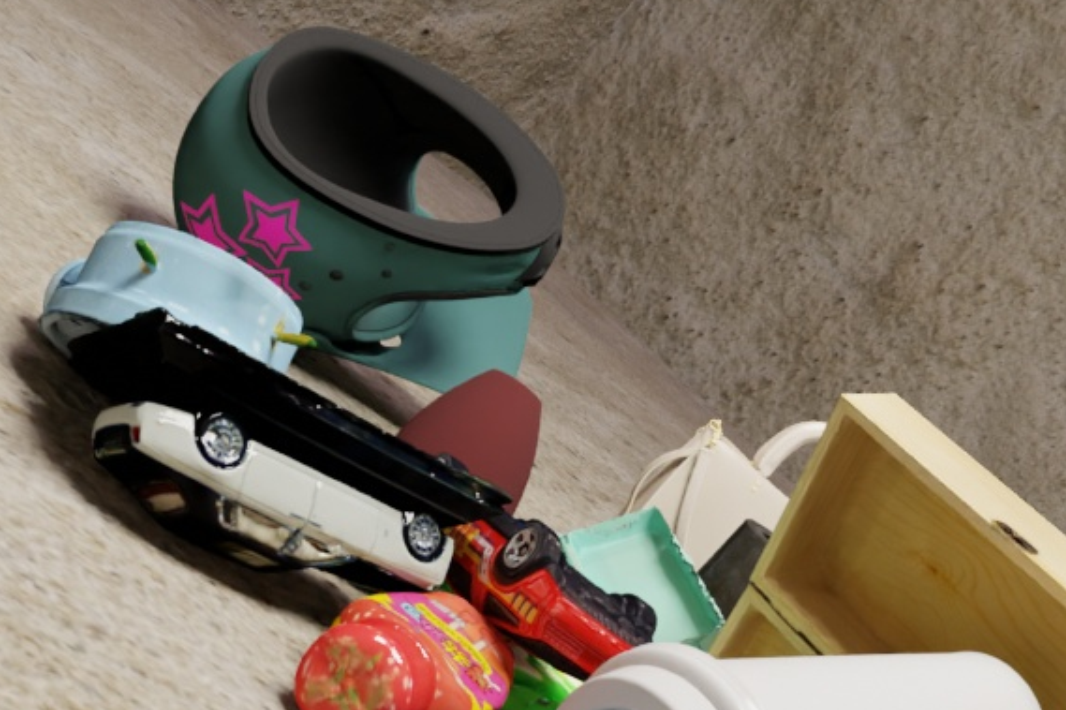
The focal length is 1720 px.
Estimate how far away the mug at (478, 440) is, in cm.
104.7
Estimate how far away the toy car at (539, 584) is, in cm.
83.8
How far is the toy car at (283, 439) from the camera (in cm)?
75.2
